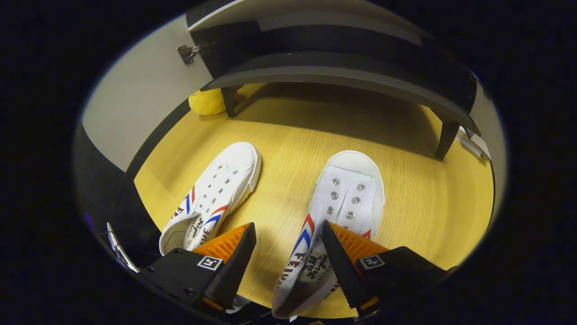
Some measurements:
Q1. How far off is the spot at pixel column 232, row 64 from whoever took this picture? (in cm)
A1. It's roughly 22.1 cm from the lens.

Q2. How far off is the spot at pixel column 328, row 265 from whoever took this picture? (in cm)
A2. It's roughly 10.3 cm from the lens.

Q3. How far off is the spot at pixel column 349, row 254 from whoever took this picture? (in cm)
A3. It's roughly 7.4 cm from the lens.

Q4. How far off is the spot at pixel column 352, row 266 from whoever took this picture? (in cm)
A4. It's roughly 6.1 cm from the lens.

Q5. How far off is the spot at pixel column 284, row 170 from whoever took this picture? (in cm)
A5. It's roughly 19.1 cm from the lens.

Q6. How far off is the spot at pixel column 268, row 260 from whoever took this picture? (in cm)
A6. It's roughly 13.0 cm from the lens.

